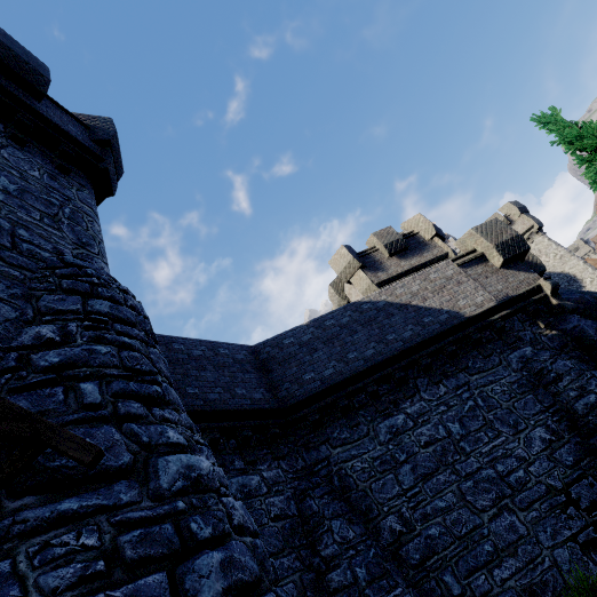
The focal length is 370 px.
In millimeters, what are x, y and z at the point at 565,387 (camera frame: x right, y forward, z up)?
(7729, 10794, -2583)

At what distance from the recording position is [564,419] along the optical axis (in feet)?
34.8

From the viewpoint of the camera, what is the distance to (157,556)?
9.87 feet

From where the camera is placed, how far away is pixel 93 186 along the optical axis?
32.8 feet

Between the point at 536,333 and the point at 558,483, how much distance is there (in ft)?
15.8

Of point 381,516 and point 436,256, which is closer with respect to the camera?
point 381,516

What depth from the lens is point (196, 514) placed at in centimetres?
367

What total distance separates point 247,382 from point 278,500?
324 centimetres

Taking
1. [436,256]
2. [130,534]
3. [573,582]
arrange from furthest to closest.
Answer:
[436,256] > [573,582] > [130,534]

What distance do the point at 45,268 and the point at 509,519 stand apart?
11.5 metres

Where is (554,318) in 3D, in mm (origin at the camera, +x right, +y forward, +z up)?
(8792, 12837, -706)

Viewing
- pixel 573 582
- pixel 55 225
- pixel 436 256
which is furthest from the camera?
pixel 436 256

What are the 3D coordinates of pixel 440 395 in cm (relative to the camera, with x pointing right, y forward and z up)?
(435, 1131, -297)

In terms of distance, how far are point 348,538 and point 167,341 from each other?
21.7 ft

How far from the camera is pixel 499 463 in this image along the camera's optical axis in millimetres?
9946

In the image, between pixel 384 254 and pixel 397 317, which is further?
pixel 384 254

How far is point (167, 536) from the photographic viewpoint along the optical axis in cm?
320

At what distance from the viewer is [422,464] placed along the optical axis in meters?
10.0

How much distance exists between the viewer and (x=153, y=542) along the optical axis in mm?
3084

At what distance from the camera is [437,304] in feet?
42.5

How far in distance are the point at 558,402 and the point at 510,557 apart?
4.59 metres

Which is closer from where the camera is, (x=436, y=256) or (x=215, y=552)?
(x=215, y=552)

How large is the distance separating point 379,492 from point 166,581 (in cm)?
801
